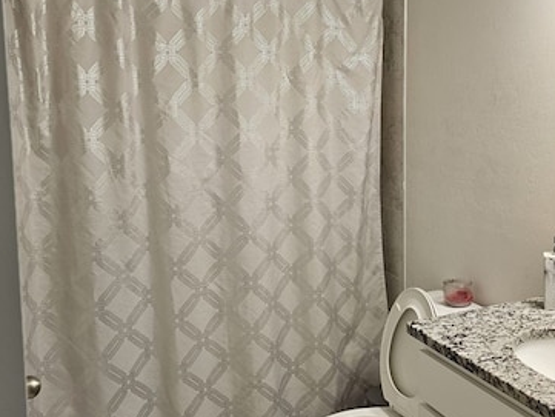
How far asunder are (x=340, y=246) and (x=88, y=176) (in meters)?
1.03

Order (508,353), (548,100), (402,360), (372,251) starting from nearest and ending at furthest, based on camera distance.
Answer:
(508,353) → (548,100) → (402,360) → (372,251)

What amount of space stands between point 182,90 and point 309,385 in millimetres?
1298

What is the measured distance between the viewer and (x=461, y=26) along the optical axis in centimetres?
226

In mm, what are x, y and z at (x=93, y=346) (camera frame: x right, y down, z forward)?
(-644, 480, 2430)

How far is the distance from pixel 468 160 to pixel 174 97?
1068 mm

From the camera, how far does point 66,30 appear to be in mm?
2228

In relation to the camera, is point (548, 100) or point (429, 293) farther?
point (429, 293)

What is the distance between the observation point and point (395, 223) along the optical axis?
111 inches

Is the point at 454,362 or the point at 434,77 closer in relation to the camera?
the point at 454,362

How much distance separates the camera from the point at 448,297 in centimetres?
231

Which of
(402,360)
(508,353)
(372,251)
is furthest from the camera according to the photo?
(372,251)

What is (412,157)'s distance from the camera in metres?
2.66

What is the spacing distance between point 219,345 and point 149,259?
1.43ft

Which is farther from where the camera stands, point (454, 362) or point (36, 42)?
point (36, 42)

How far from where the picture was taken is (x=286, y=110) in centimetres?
255

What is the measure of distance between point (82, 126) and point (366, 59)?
1.13 m

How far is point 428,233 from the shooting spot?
102 inches

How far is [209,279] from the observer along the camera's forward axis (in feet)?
8.32

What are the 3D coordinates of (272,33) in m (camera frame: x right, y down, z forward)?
(-0.02, -0.66, 2.47)

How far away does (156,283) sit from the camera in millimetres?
2482

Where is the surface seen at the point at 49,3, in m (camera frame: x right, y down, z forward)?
(-0.75, -0.68, 2.21)

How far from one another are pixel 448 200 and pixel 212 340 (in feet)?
3.37
